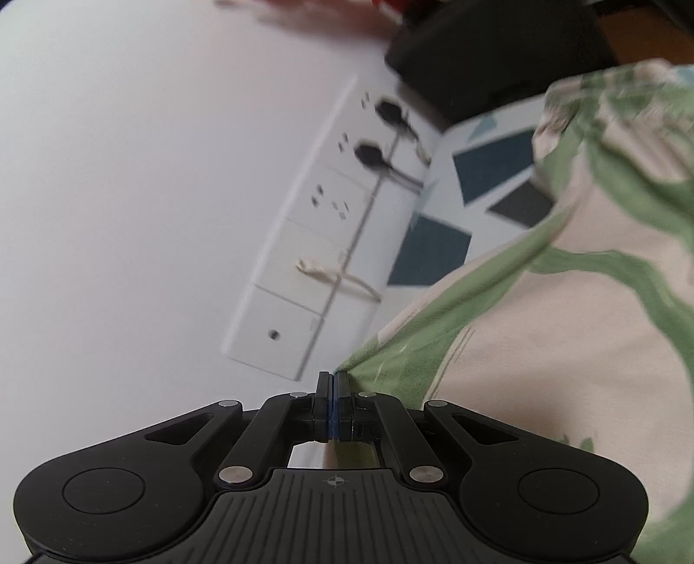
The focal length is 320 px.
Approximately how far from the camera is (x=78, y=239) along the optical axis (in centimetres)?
28.0

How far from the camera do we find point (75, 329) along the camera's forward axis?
0.286m

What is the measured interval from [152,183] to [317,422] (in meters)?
0.339

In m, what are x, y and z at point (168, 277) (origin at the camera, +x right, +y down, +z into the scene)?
(-0.182, -0.026, 0.328)

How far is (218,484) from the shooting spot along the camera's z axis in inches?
2.05

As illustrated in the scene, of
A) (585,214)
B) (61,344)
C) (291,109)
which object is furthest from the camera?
(291,109)

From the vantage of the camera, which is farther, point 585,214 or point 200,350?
point 200,350

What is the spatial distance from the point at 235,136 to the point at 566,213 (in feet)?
1.166

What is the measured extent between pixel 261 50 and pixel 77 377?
0.479m

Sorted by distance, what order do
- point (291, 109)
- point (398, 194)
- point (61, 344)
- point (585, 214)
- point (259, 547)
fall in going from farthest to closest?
point (398, 194) > point (291, 109) > point (61, 344) > point (585, 214) > point (259, 547)

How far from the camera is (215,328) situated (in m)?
0.354

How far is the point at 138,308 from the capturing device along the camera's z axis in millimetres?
317

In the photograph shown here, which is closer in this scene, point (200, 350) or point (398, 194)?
point (200, 350)

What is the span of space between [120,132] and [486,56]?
44.2 cm

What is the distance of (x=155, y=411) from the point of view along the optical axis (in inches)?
13.16

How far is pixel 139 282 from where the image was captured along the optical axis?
315 mm

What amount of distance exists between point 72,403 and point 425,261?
1.538 ft

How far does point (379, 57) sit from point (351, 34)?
5.9cm

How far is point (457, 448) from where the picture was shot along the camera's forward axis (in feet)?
0.212

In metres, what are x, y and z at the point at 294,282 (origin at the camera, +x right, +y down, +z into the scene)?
(-0.044, -0.022, 0.383)

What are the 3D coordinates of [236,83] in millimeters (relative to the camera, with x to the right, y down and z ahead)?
(-120, -275, 327)

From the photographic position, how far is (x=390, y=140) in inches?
16.17

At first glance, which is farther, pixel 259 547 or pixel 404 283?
pixel 404 283
